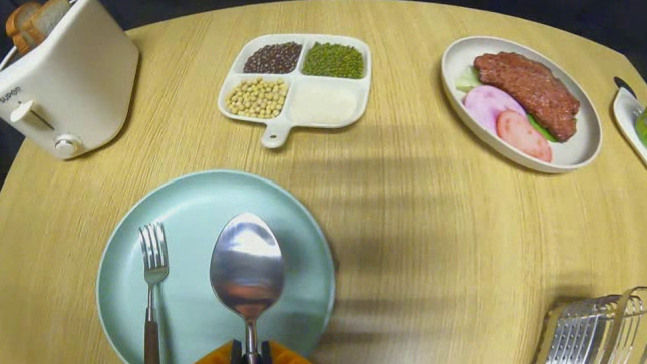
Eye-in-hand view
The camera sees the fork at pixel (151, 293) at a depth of 23.6 centimeters.
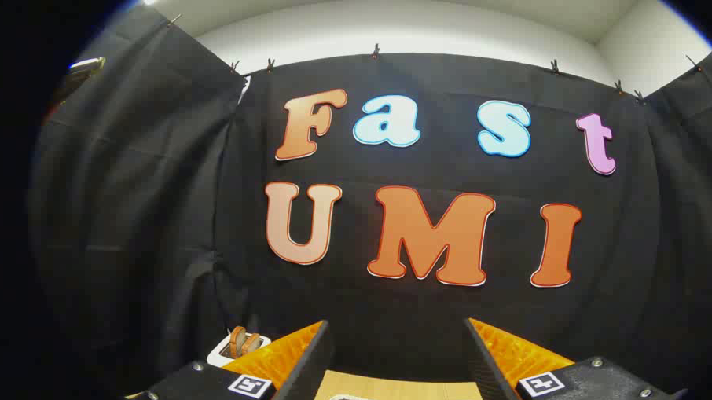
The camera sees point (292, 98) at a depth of 99.4 centimeters.
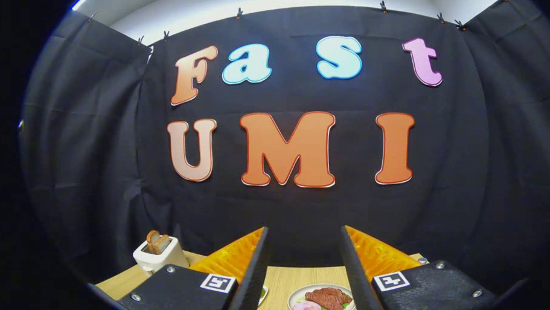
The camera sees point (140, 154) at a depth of 93.9 centimeters.
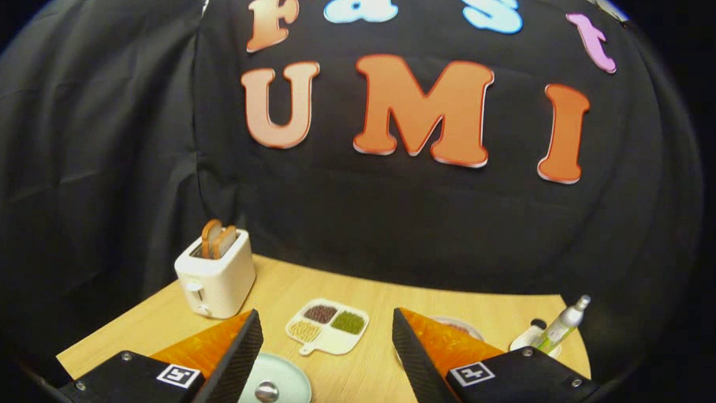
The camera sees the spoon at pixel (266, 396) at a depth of 29.6 centimeters.
